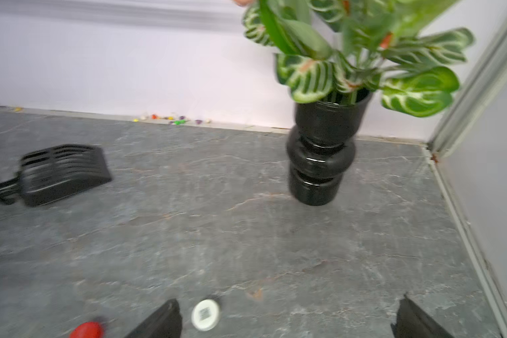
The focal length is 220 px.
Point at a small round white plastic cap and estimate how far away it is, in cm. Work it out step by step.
Position in the image: (206, 314)
Edge pixels: (191, 315), (220, 315)
Size in pixels = 220 - 191 = 29 px
Physical size ≈ 3.5 cm
Distance from the camera = focal length · physical size / size in pixels = 220 · 3.5 / 29 = 26.6 cm
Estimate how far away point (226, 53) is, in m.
0.387
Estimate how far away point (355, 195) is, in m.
0.389
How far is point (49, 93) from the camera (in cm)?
47.3
